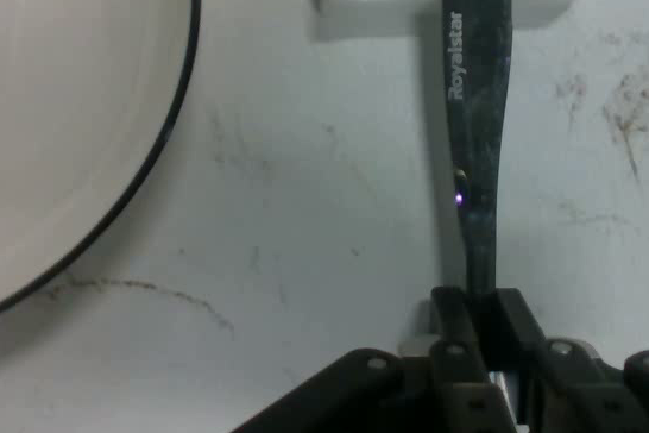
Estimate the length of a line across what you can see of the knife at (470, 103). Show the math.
Real size ~ 1.6 cm
Edges: (446, 105), (505, 102)
Size in pixels = sqrt((505 - 446)**2 + (105 - 102)**2) = 59 px
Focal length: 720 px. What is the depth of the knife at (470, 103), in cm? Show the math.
Distance = focal length * real size / size in pixels = 720 * 1.6 / 59 = 19.5 cm
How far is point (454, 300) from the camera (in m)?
0.175
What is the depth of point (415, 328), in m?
0.204
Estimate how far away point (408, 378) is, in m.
0.137
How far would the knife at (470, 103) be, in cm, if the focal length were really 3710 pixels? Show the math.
Distance = focal length * real size / size in pixels = 3710 * 1.6 / 59 = 100.6 cm
